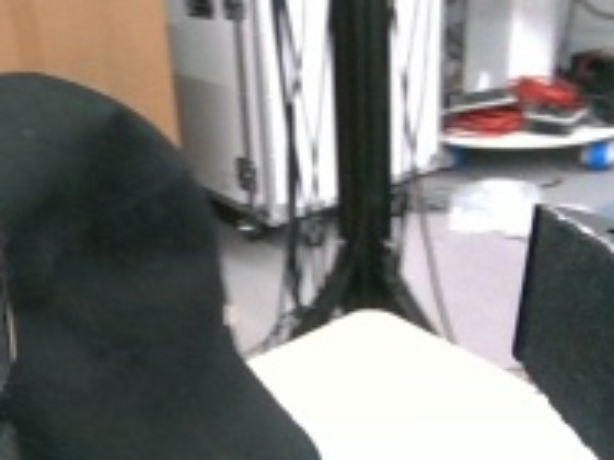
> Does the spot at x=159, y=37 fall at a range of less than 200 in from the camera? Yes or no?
Yes.
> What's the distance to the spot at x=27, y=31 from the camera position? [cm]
About 156.4 cm.
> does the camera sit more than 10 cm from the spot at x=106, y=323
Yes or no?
Yes.
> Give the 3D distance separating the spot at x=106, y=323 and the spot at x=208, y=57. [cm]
About 207.7 cm.
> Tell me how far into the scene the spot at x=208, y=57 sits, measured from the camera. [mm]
About 2192 mm.
